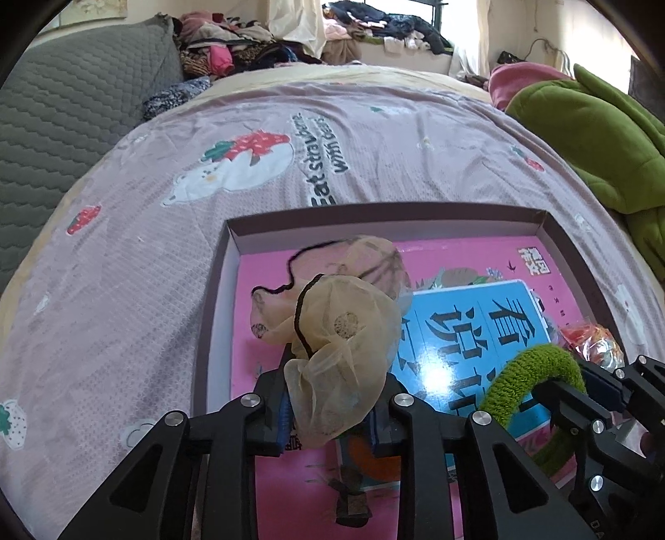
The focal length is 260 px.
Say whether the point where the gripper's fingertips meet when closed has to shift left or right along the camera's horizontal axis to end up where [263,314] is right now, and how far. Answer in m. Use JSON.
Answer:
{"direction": "left", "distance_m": 0.030}

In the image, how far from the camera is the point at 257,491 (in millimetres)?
98

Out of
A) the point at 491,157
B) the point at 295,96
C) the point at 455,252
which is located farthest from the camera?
the point at 295,96

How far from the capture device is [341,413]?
7.8 centimetres

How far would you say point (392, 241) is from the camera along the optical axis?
18.9 centimetres

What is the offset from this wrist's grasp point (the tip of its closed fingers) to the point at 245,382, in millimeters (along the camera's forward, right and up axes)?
(2, -46, -20)

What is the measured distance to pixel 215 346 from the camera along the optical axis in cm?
13.1

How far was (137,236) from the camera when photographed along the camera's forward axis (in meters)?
0.202

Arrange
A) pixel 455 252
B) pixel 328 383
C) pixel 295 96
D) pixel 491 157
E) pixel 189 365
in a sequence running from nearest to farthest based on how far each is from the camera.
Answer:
pixel 328 383, pixel 189 365, pixel 455 252, pixel 491 157, pixel 295 96

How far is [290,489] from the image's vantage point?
0.099 metres

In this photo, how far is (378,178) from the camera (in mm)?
244

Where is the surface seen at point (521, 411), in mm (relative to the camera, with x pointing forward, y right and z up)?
(112, 120, -79)

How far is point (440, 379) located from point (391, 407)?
7.0 centimetres

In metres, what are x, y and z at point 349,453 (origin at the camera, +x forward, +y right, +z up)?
(0.100, 0.010, -0.078)

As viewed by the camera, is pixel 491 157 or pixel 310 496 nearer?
pixel 310 496

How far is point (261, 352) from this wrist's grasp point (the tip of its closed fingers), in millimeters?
42

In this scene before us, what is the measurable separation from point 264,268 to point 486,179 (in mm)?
277

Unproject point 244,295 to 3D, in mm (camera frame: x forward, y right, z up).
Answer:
(166, -56, -7)

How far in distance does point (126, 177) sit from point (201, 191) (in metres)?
0.192

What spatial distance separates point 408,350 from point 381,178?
180mm

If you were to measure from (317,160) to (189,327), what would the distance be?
0.706ft

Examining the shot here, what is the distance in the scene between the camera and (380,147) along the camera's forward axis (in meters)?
0.283

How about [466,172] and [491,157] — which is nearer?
[466,172]

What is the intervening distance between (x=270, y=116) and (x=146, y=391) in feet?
1.396

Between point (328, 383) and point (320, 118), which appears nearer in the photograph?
point (328, 383)

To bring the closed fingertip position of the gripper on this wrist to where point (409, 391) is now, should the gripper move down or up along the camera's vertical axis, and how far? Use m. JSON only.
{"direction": "down", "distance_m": 0.024}

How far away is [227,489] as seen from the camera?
0.043 m
